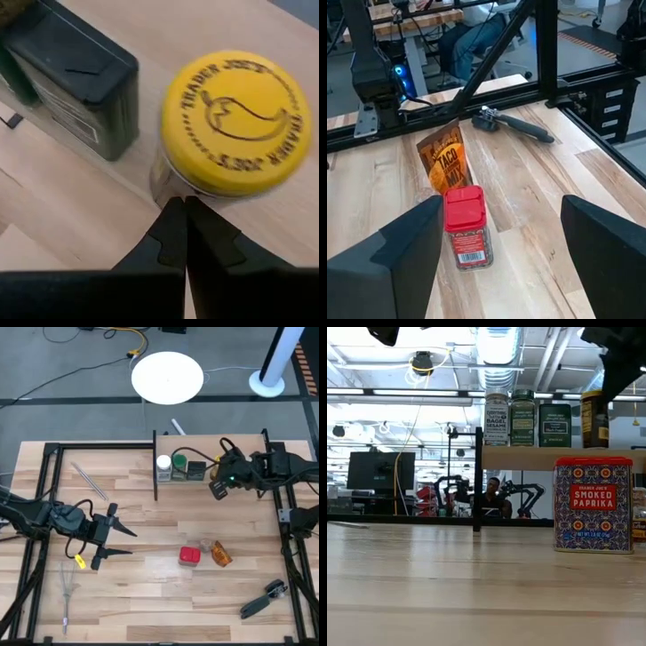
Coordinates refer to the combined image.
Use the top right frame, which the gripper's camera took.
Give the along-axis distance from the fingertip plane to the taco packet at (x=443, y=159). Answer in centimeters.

About 26.9 cm.

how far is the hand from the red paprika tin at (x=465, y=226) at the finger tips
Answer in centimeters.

The red paprika tin at (x=465, y=226) is 21.1 cm away.

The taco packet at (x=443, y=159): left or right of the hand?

That's left.

